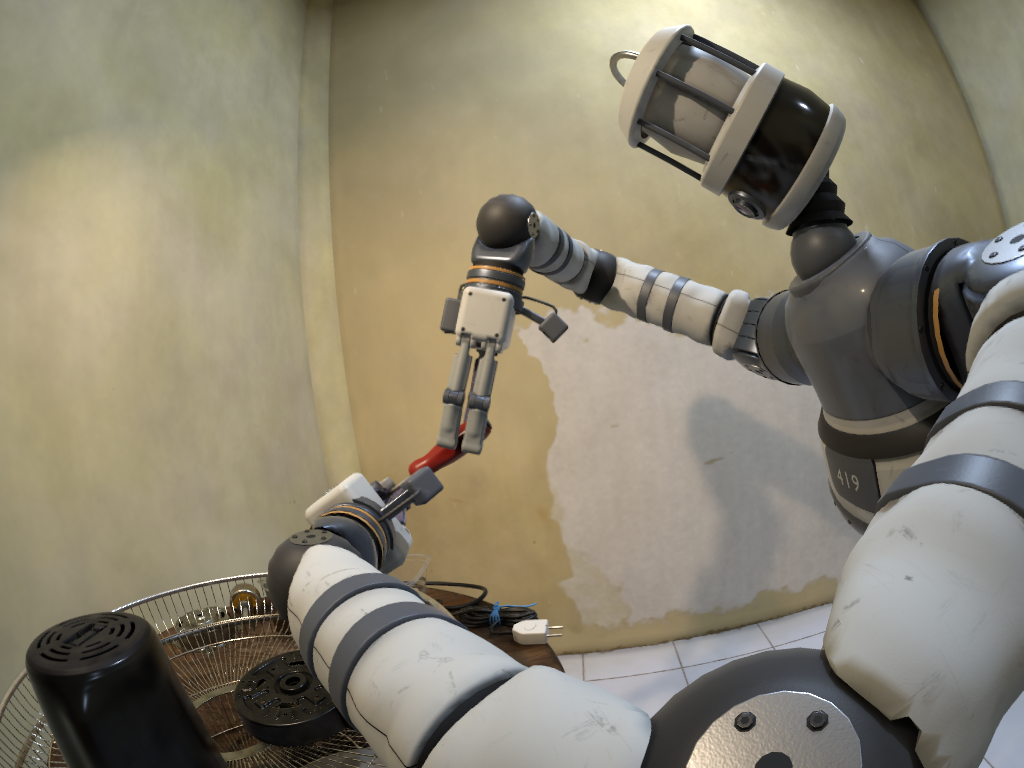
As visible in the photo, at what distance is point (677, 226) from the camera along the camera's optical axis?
48.19 inches

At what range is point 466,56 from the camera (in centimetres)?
126.5

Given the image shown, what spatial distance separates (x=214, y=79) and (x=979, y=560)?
1.422m

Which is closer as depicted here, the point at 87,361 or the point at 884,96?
the point at 87,361

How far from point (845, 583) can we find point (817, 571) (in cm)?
156.6

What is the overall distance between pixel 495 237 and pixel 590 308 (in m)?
0.837

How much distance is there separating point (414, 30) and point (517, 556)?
1823mm

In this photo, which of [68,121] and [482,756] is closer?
[482,756]

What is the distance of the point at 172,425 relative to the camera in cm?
72.2

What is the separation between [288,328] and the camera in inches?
46.98

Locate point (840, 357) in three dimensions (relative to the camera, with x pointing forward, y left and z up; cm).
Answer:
(32.0, -27.8, 2.2)

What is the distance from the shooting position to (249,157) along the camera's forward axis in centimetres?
101.0

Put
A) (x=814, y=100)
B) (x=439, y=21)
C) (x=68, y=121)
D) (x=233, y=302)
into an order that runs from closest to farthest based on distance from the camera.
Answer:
(x=814, y=100) < (x=68, y=121) < (x=233, y=302) < (x=439, y=21)

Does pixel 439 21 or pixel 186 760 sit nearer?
pixel 186 760

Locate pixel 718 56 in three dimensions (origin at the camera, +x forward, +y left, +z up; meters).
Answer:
(0.305, -0.182, 0.289)

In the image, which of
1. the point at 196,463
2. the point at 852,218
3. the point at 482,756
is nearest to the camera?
the point at 482,756

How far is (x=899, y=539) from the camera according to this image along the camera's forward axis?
89 mm

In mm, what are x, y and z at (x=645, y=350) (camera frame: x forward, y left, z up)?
(1254, -375, 94)

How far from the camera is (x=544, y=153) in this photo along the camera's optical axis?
1.256 meters

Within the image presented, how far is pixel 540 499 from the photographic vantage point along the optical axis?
4.294 ft

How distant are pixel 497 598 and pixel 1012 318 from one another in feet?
4.717

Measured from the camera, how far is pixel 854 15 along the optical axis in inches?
41.97

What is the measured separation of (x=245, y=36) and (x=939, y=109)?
254.0cm
